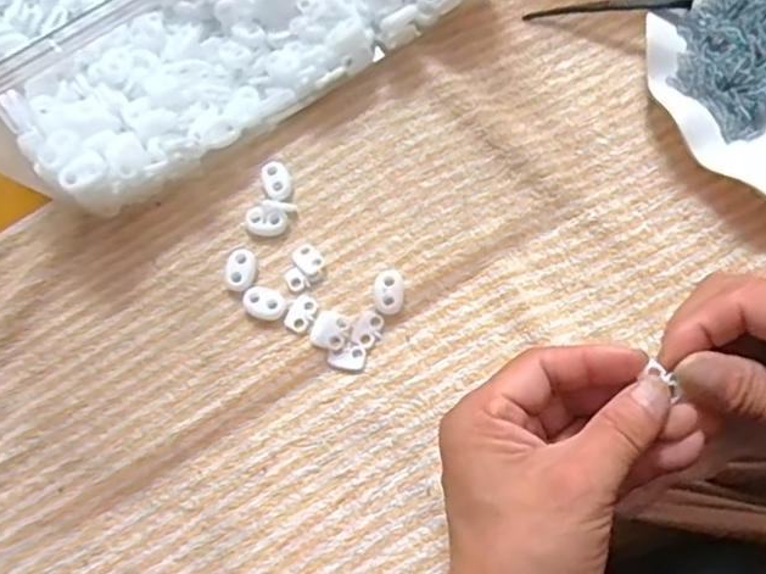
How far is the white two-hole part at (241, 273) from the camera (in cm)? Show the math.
Endpoints: (241, 248), (241, 292)
True size ≈ 2.3 cm
Apparent size = 292 − 248 = 44 px
Focal length ≈ 690 px
Depth = focal length × true size / apparent size = 690 × 2.3 / 44 = 36.1 cm
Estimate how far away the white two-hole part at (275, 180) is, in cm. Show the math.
Endpoints: (277, 160), (277, 200)
True size ≈ 2.2 cm
Apparent size = 200 − 160 = 40 px
Depth = focal length × true size / apparent size = 690 × 2.2 / 40 = 38.0 cm
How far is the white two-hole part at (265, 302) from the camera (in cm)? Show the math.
Endpoints: (242, 303), (288, 303)
True size ≈ 2.3 cm
Apparent size = 288 − 242 = 46 px
Depth = focal length × true size / apparent size = 690 × 2.3 / 46 = 34.5 cm
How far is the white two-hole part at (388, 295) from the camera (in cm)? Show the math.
Endpoints: (388, 269), (388, 315)
True size ≈ 2.3 cm
Apparent size = 315 − 269 = 46 px
Depth = focal length × true size / apparent size = 690 × 2.3 / 46 = 34.5 cm
